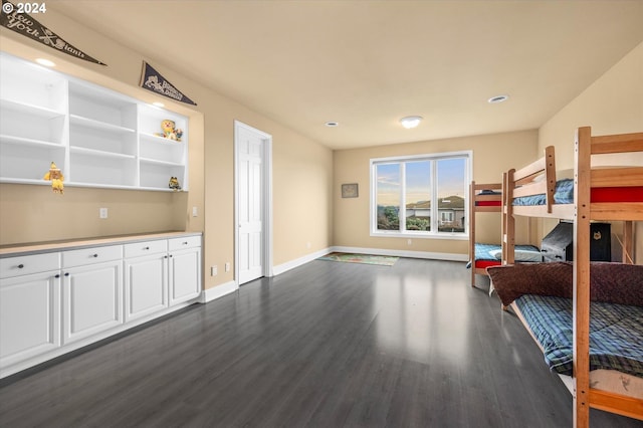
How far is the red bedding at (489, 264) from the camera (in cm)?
399.6
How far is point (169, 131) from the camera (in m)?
3.441
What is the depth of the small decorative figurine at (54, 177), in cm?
235.5
